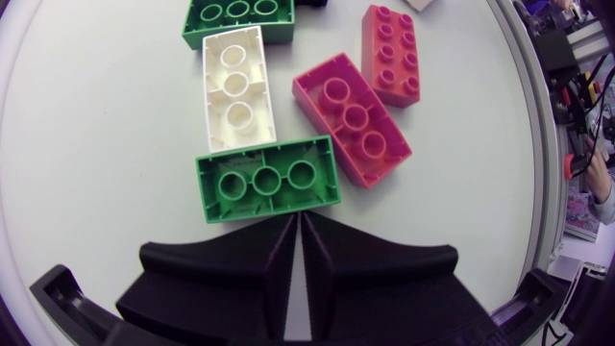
Quick check: width of the green brick at <272, 179> in cm?
about 3.4 centimetres

How far off is the green brick at <272, 179> from whoever took this picture in cm?
about 10.9 centimetres

